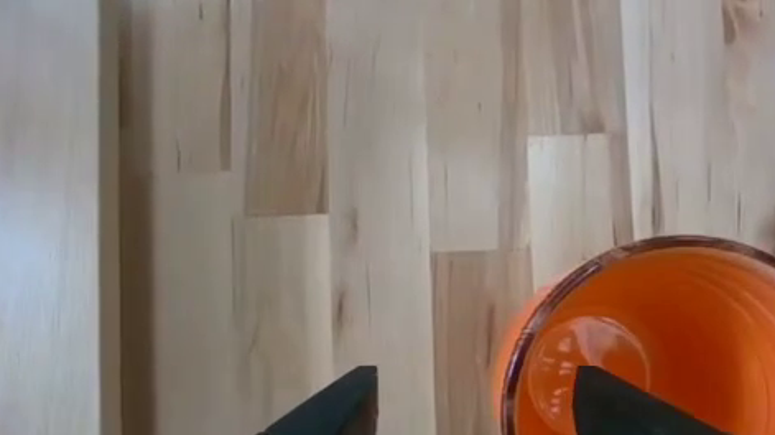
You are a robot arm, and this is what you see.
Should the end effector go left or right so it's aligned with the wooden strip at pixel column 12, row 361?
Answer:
left
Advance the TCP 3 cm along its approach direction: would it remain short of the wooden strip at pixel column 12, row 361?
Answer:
yes
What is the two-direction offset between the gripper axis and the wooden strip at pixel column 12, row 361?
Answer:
left 16.3 cm, down 3.1 cm
